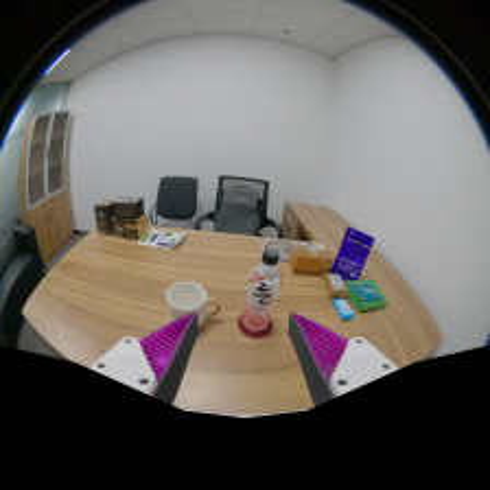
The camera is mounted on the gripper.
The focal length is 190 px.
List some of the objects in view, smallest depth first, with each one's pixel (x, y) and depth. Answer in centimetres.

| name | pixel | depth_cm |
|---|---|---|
| clear plastic bottle | [257, 320] | 39.9 |
| white mug | [182, 298] | 43.2 |
| blue small packet | [342, 307] | 50.4 |
| blue small packet | [364, 292] | 55.6 |
| brown snack package | [335, 287] | 56.9 |
| orange box | [307, 261] | 64.5 |
| purple pouch | [351, 259] | 64.9 |
| black box | [123, 206] | 65.2 |
| wooden cabinet | [292, 226] | 138.7 |
| black office chair | [241, 202] | 139.9 |
| black office chair | [176, 195] | 160.3 |

